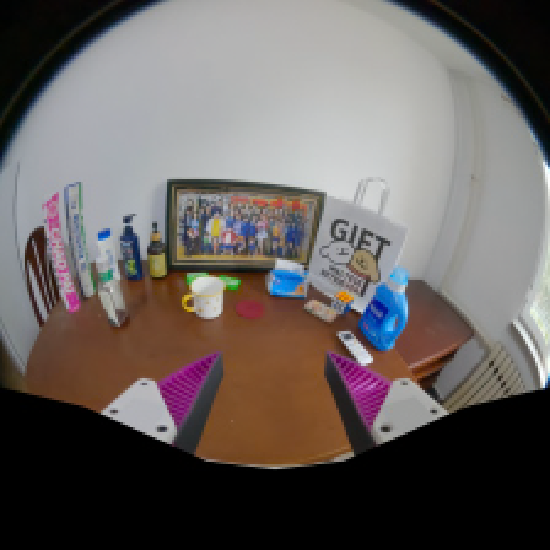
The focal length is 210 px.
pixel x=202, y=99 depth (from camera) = 54.0 cm
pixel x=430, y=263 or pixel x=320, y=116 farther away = pixel x=430, y=263
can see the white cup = true
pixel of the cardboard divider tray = not in this picture
